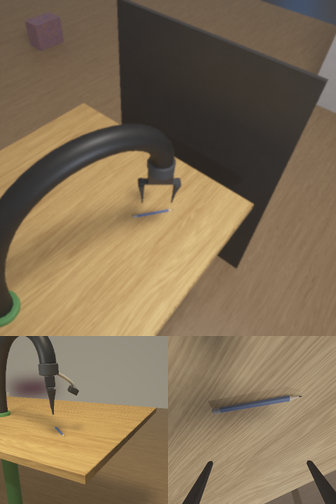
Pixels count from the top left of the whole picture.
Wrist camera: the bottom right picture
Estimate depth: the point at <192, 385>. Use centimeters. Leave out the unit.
16.0
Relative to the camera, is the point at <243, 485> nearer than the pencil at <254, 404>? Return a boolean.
False
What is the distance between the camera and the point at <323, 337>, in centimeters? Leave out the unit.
12.7
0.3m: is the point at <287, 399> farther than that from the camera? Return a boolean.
False
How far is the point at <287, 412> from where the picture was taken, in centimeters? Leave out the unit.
17.5
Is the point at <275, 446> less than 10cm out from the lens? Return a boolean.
False
